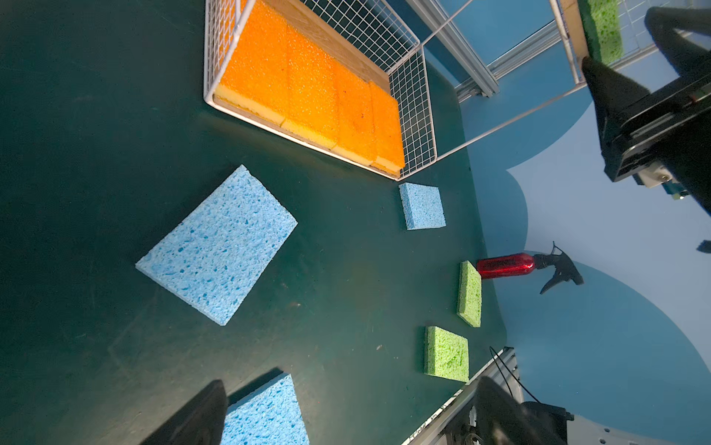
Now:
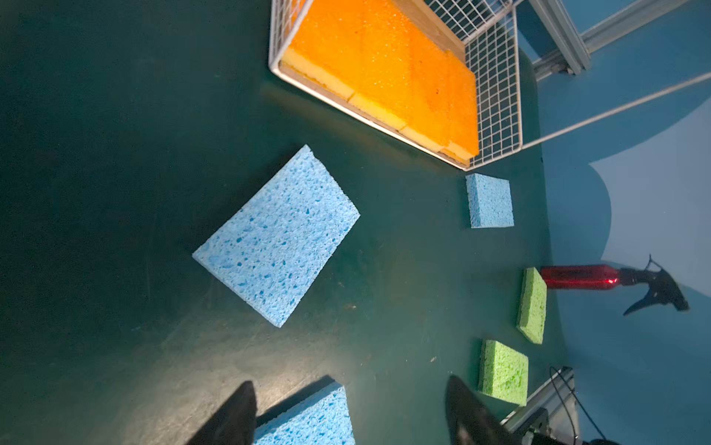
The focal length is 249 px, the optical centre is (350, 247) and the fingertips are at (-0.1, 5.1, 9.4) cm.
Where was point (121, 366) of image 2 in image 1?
[67, 371]
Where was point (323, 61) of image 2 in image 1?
[252, 94]
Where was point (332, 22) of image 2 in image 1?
[259, 62]
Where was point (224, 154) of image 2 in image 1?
[164, 175]
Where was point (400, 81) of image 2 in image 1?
[326, 108]
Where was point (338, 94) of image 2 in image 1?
[270, 121]
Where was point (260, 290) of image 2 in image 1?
[203, 293]
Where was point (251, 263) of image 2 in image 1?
[194, 269]
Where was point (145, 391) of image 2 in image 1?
[93, 393]
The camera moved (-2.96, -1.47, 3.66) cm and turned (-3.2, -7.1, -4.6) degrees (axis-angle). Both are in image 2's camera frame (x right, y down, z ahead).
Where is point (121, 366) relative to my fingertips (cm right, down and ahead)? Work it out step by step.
In image 1: (67, 371)
Lens distortion: small
Without the rotation = (67, 371) rotated by (3.2, 7.1, 4.6) degrees = (127, 322)
Shift in y = 322 - 366 = -44 px
Pixels from centre = 322 - 247 = 75 px
Depth = (focal length * move down - pixels from centre * move ahead) / shift = (249 * (-1.47) - 75 * 3.66) / (-44) = (-366.03 - 274.5) / (-44) = -640.53 / (-44) = 14.6 cm
Right of the camera ≈ -13.5 cm
Down from the camera ≈ 6.4 cm
Offset = (right, down, depth) - fingertips = (-13.5, 6.4, 14.6) - (-0.1, 5.1, 9.4) = (-13.4, 1.3, 5.2) cm
Between the fingers? no
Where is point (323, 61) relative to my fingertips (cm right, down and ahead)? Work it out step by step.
In image 1: (252, 94)
Lens distortion: small
Without the rotation = (252, 94) rotated by (3.2, 7.1, 4.6) degrees = (296, 74)
Shift in x = 296 - 323 = -27 px
Pixels from centre = 296 - 350 = -54 px
Depth = (focal length * move right - pixels from centre * move ahead) / shift = (249 * (-2.96) - (-54) * 3.66) / (-27) = (-737.04 - (-197.64)) / (-27) = -539.4 / (-27) = 20.0 cm
Right of the camera ≈ -2.2 cm
Down from the camera ≈ -14.0 cm
Offset = (right, down, depth) - fingertips = (-2.2, -14.0, 20.0) - (-0.1, 5.1, 9.4) = (-2.1, -19.1, 10.6) cm
Between the fingers? no
